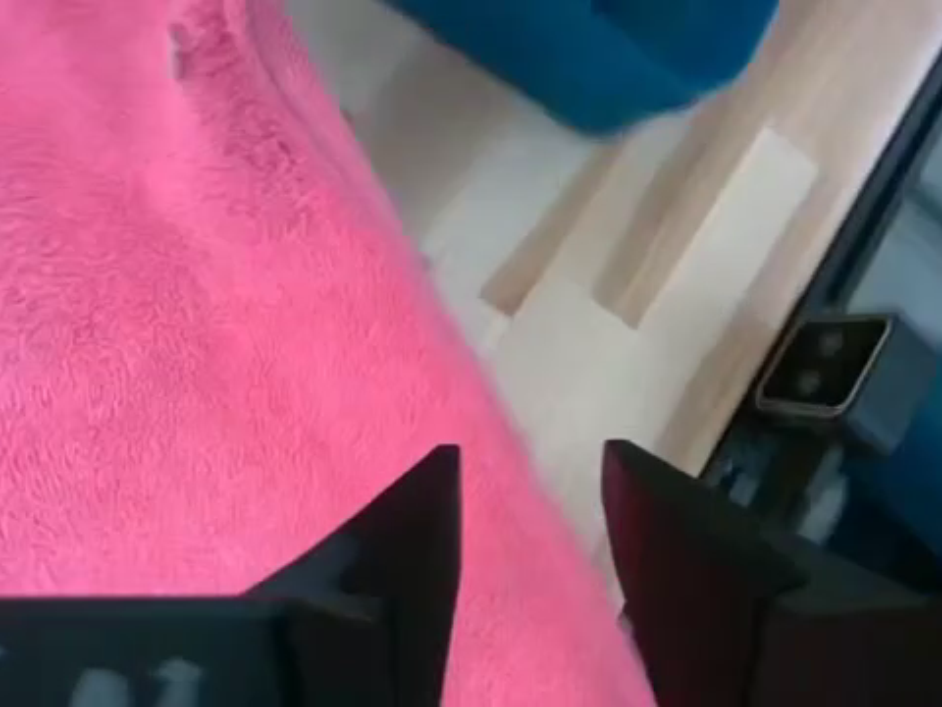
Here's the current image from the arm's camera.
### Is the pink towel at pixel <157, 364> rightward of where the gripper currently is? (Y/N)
N

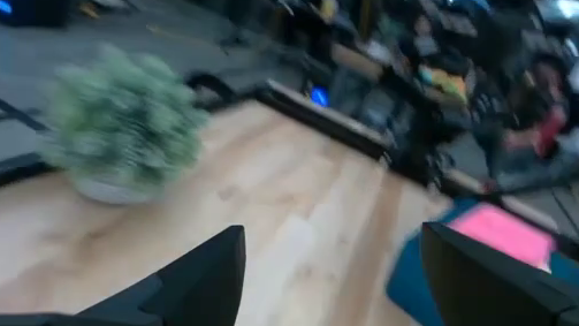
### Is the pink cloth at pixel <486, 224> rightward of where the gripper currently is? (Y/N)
Y

